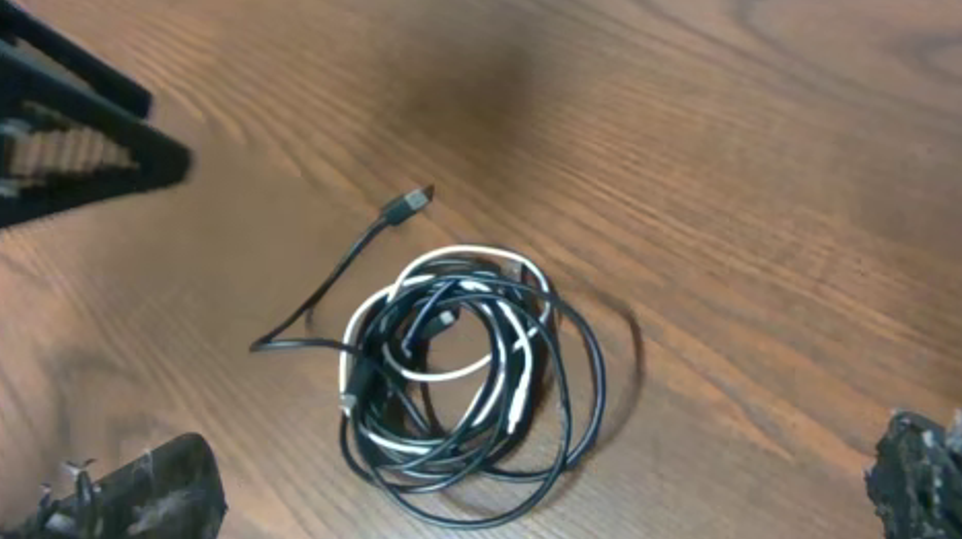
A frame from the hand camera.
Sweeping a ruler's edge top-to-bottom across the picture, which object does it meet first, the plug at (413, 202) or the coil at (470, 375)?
the plug

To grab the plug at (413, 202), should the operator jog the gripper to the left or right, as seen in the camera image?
left

